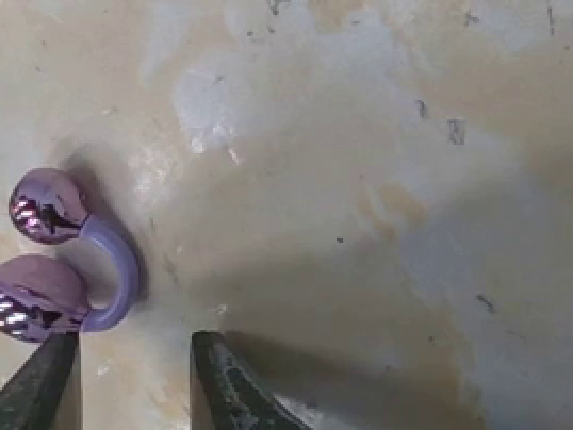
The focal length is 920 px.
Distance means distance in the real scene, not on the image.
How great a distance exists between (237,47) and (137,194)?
33 millimetres

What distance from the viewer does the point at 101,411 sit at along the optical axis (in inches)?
6.84

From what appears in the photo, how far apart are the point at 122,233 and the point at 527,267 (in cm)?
6.8

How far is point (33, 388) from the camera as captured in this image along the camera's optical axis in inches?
4.37

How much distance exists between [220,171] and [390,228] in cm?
2.8

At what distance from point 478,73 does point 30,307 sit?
83 mm

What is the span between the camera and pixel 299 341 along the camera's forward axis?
14.0cm

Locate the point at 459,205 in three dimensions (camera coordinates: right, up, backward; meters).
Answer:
(0.021, 0.001, -0.117)

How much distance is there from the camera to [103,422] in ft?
0.573

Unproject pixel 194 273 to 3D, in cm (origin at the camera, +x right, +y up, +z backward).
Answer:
(-1.5, -0.9, -14.7)

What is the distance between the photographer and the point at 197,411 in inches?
5.81

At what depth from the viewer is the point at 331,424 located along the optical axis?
142 millimetres

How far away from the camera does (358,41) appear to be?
11.6 cm

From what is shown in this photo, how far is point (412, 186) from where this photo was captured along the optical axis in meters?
0.120

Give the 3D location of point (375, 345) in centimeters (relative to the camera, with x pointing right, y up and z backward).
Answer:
(1.2, -1.8, -13.2)

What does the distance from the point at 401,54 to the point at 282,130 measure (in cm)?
2.1

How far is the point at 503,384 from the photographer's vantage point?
0.402 feet
